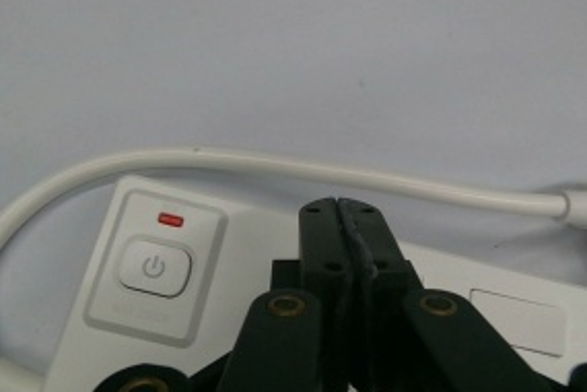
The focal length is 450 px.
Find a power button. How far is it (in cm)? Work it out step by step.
Location: (155, 265)
Endpoints: (122, 261), (189, 276)
Apparent size = sqrt((189 - 122)^2 + (276 - 261)^2) = 69 px
Real size: about 1.8 cm
Depth = focal length * real size / apparent size = 450 * 1.8 / 69 = 11.7 cm
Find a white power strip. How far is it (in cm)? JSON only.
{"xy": [163, 302], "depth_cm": 11.7}
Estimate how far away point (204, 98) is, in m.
0.163
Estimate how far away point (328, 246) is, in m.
0.086
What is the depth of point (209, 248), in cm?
12.2
